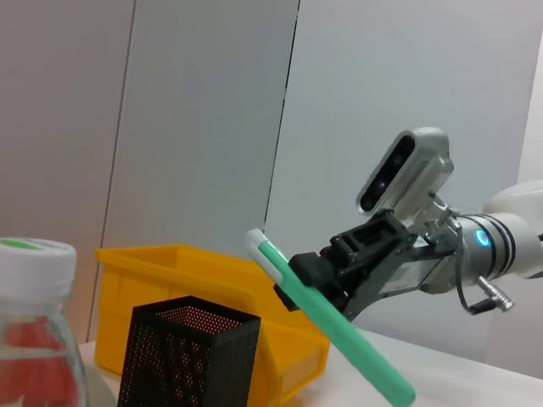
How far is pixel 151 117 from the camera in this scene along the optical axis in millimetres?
649

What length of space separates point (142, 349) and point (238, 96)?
53.8cm

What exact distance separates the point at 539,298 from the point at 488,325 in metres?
1.948

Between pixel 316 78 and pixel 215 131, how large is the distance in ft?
0.867

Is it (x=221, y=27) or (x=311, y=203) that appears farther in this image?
(x=311, y=203)

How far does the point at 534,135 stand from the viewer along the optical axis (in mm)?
2442

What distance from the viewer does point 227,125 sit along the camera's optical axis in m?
0.810

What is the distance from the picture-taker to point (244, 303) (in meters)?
0.447

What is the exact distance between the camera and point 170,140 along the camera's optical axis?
689mm

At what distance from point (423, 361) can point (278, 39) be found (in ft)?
1.901

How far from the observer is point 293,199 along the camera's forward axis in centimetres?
96.2

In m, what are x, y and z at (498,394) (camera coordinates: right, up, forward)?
(0.292, -0.238, 0.655)

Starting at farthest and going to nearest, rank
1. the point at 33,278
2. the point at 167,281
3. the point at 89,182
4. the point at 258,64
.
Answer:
the point at 258,64 > the point at 89,182 > the point at 167,281 > the point at 33,278

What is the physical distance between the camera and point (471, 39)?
839mm

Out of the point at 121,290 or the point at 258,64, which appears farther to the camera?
the point at 258,64

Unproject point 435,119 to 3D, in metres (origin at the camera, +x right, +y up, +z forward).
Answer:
(0.280, 0.142, 0.860)

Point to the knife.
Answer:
[339, 333]

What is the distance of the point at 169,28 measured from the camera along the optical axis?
65.1cm
